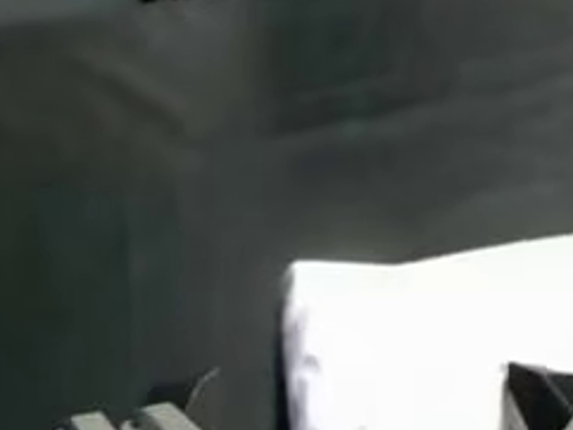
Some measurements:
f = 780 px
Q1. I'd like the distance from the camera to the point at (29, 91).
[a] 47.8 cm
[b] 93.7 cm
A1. a

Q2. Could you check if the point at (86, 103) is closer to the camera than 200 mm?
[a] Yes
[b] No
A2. b

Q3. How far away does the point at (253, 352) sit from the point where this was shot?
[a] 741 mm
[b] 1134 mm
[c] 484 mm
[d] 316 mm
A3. d

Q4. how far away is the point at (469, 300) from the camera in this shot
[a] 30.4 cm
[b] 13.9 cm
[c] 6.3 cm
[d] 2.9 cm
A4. a

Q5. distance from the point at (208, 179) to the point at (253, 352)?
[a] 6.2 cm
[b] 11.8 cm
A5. b

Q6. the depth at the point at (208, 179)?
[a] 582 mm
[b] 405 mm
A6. b

